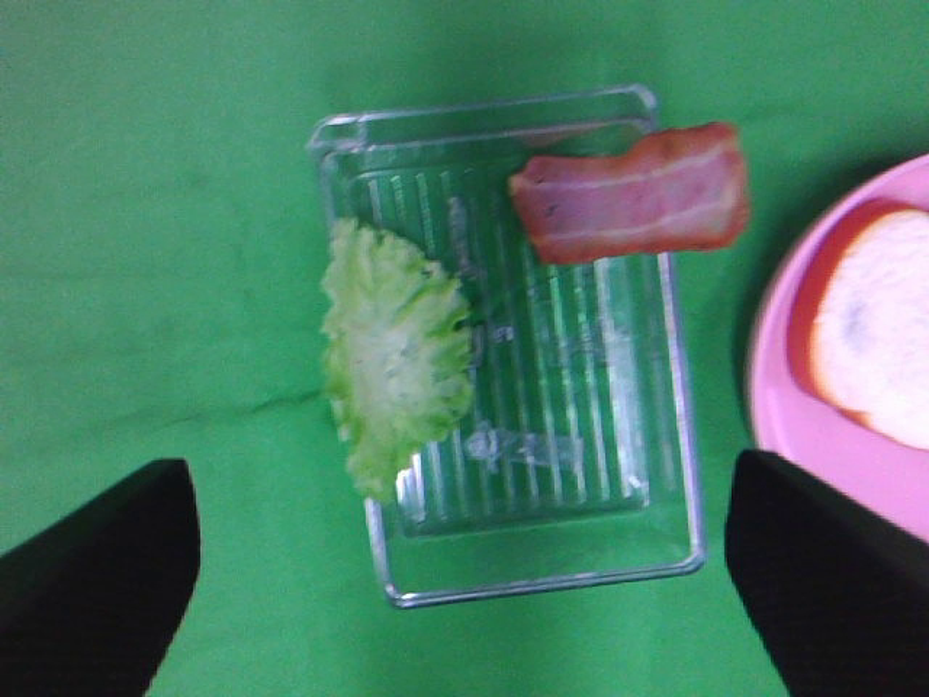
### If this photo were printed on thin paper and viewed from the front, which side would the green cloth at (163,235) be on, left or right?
Left

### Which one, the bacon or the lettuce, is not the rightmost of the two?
The lettuce

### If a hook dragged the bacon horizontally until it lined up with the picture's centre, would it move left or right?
Left

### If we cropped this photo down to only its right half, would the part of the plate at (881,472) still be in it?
Yes

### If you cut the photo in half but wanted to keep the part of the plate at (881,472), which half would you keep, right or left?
Right

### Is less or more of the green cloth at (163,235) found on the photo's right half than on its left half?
Less

